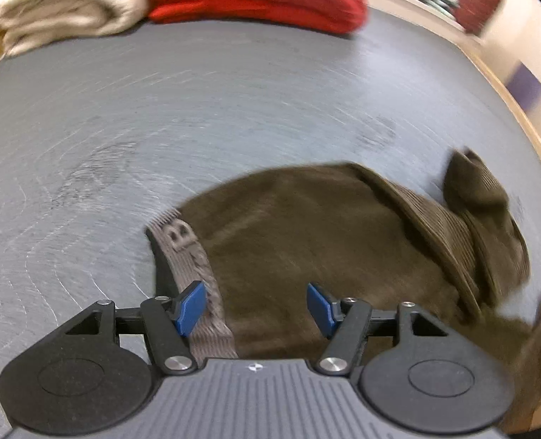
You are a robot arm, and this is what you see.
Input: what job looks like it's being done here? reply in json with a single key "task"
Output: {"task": "handling or folding a garment"}
Input: Can you tell how far the pants @ (319, 241) is from the camera in cm? Format: JSON
Output: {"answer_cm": 25.8}
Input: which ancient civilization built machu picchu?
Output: the inca
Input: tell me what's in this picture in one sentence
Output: a black gripper with blue fingertips is over a dark piece of clothing laid out on a grey patterned cover, with some red and cream soft items at the far edge.
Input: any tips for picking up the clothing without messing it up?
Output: pinch an edge and lift gently
